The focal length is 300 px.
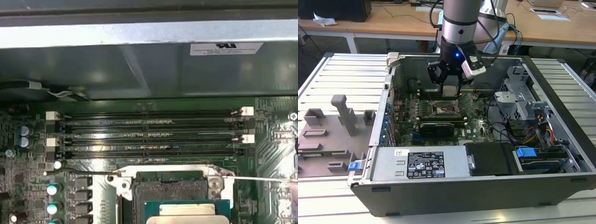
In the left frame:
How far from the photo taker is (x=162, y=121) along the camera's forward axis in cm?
23.7

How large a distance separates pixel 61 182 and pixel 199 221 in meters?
0.133

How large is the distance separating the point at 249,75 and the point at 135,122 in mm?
99

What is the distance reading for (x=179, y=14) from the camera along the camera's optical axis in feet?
0.303

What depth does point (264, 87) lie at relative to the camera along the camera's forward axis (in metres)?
0.211

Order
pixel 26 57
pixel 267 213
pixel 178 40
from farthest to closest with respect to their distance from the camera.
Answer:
pixel 267 213 > pixel 26 57 > pixel 178 40

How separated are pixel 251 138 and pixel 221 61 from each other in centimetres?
8.9

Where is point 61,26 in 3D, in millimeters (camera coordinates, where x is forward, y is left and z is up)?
(95, 27, 26)

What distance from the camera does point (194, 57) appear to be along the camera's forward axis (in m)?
0.143

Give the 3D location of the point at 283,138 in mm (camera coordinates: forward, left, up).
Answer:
(228, -107, -21)

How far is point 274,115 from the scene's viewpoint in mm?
231

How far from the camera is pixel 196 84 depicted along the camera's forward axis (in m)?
0.199

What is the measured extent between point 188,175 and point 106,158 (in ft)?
0.219

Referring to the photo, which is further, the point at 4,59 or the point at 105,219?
the point at 105,219

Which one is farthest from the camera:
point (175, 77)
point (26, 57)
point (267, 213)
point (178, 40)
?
point (267, 213)

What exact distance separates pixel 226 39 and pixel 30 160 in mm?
204

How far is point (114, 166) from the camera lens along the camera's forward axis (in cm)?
23.7

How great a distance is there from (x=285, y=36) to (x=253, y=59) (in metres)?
0.056

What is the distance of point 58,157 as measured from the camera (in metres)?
0.228

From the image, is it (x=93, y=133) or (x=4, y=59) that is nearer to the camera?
(x=4, y=59)

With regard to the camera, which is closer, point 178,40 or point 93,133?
point 178,40

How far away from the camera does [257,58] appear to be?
0.468 ft

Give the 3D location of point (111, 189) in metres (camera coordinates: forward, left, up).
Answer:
(0.235, 0.030, -0.061)
